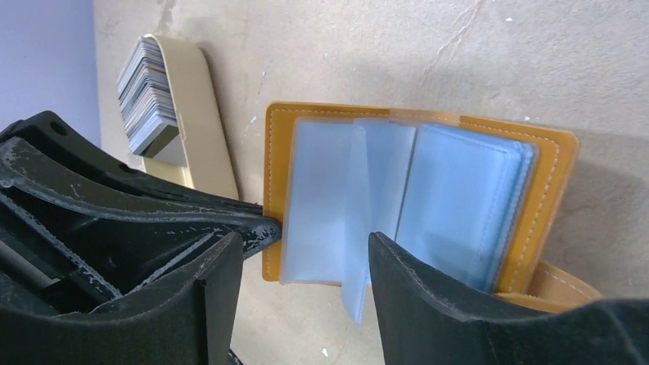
Would pulling the pale blue sleeves seen at (454, 196) to the right bring it closer to the centre of the photo?
Answer:
No
To stretch a string straight from the camera to one object, which needs the longer string, the pale blue sleeves seen at (454, 196) or the credit cards seen at (144, 94)?
Answer:
The credit cards
If you trim the photo inward from its right edge, which gets cut off first, the credit cards seen at (144, 94) or the pale blue sleeves seen at (454, 196)?
Answer:
The pale blue sleeves
Pulled directly away from the camera, would the credit cards seen at (144, 94) lead the way ahead of the pale blue sleeves seen at (454, 196)?
Answer:
Yes
